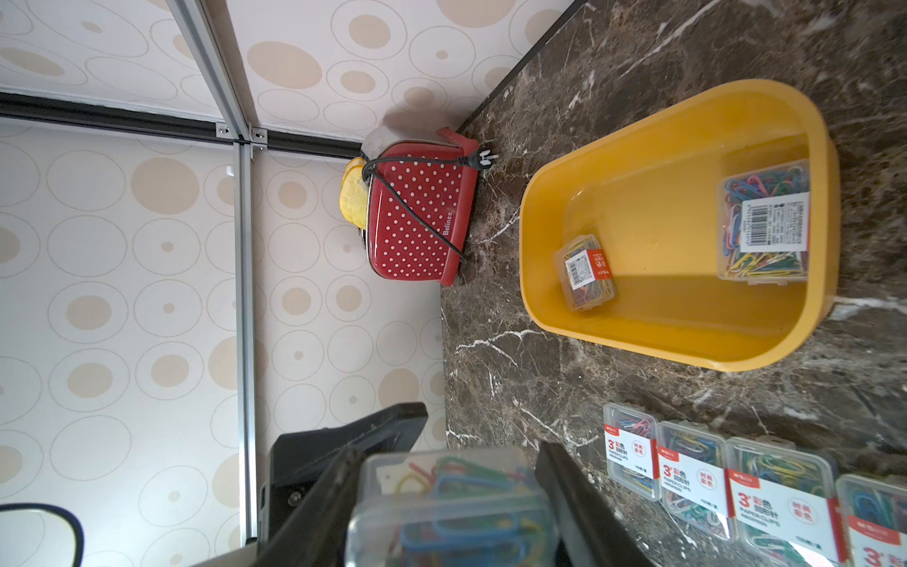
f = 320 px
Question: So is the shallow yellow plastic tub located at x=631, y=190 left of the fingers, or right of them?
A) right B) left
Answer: A) right

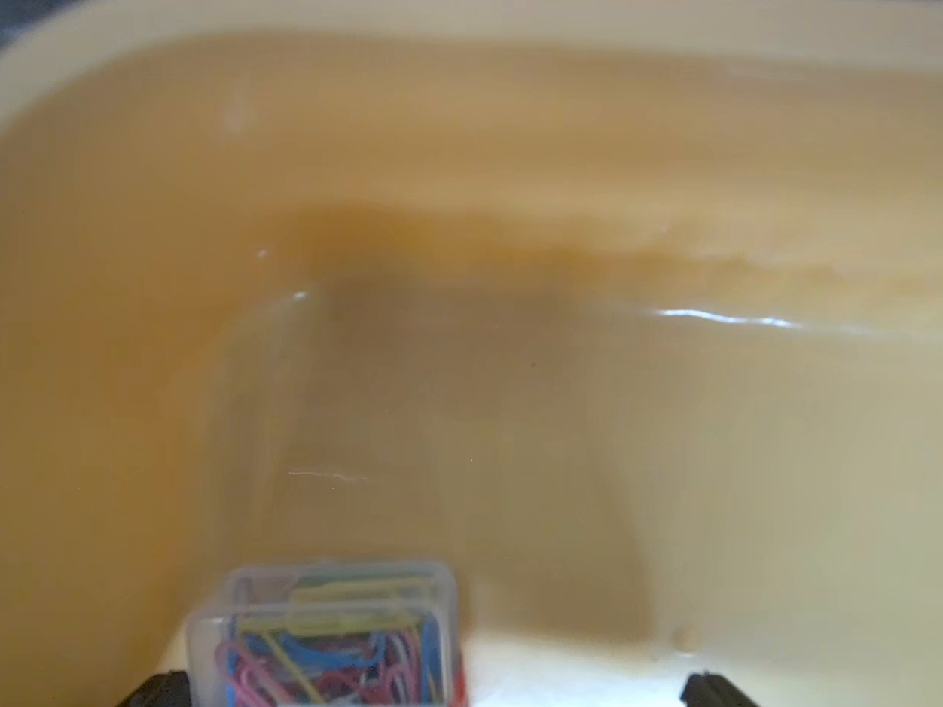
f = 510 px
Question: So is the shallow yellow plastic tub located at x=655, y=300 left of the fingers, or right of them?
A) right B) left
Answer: A) right

